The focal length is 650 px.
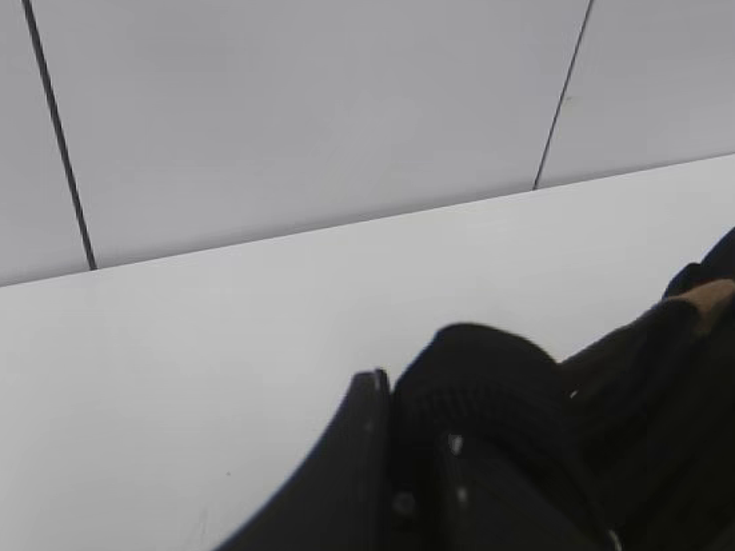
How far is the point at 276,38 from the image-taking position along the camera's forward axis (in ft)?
1.420

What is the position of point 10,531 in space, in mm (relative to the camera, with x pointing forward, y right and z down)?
(363, -189, 135)

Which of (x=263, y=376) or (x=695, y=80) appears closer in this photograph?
(x=263, y=376)

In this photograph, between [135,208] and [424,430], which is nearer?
[424,430]

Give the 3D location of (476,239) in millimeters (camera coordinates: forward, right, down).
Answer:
(554, 93, -31)

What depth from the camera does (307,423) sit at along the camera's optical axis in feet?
1.369

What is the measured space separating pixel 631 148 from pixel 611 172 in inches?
1.15

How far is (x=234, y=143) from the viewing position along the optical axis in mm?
479

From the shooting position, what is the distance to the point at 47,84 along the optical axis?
0.408m

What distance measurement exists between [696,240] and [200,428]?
43.6 cm

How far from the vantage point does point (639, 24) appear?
0.521 m

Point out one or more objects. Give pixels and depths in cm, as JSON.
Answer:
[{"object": "pale panelled wall", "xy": [296, 82], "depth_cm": 46.1}]

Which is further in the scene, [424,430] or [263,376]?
[263,376]

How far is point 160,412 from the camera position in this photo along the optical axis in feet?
1.376

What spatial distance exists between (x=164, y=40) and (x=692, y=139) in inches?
19.84

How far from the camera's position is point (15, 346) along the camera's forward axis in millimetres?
455

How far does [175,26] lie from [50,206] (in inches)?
6.30

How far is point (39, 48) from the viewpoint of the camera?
15.42 inches
